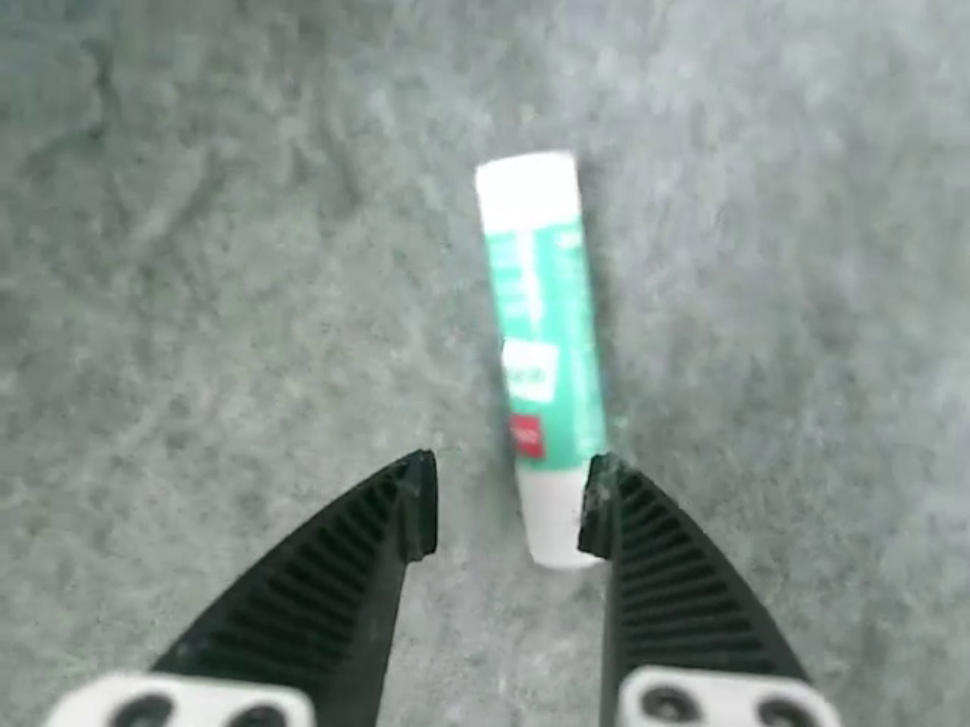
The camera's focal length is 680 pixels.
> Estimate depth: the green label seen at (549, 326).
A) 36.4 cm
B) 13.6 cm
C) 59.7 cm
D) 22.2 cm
B)
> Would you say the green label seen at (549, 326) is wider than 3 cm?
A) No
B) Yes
A)
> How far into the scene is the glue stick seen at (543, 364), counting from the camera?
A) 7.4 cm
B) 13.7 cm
B)
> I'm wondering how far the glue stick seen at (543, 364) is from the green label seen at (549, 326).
0.8 cm
